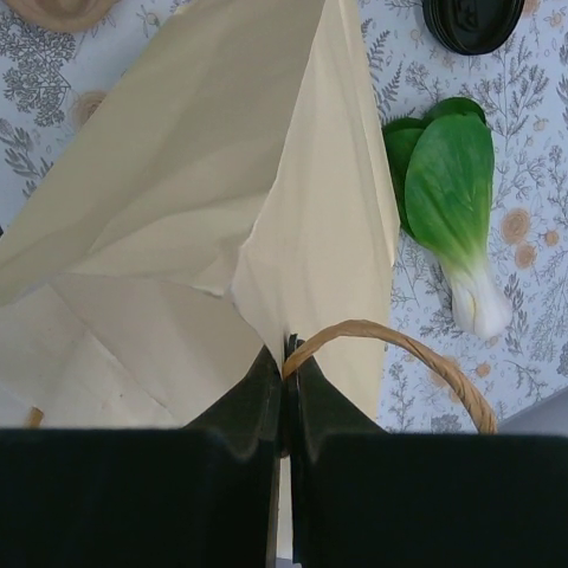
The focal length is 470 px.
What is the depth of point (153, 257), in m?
0.119
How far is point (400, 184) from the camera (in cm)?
41.9
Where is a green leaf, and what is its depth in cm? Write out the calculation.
Pixel: (450, 172)
Edges: (443, 262), (452, 115)
Span in pixels = √((452 - 443)² + (262 - 115)²) = 147 px
Real span ≈ 13.4 cm
Distance = focal length · real span / span in pixels = 470 · 13.4 / 147 = 42.8 cm
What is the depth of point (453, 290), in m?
0.474
